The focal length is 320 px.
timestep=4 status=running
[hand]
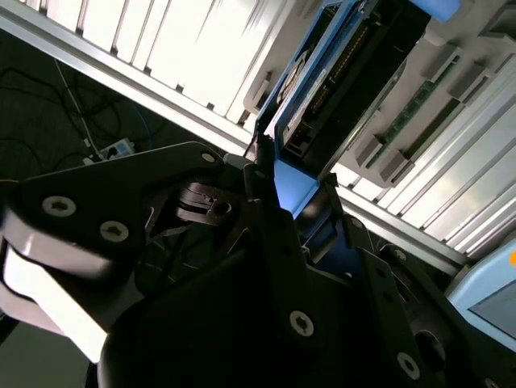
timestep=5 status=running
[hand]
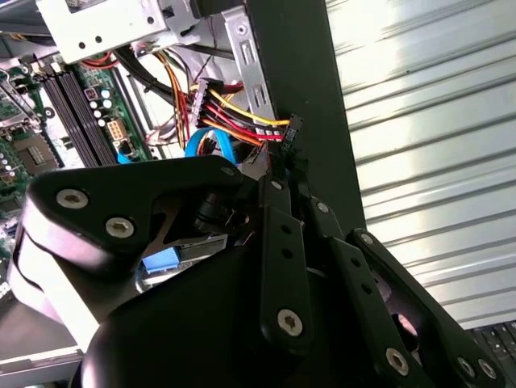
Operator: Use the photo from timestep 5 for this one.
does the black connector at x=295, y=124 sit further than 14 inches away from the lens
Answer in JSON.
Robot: {"value": false}
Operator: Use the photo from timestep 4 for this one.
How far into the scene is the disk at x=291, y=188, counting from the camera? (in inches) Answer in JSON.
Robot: {"value_in": 5.2}
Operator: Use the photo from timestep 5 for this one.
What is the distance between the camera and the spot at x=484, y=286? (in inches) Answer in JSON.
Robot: {"value_in": 16.7}
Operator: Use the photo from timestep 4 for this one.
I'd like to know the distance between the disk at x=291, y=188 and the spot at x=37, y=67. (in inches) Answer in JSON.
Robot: {"value_in": 56.1}
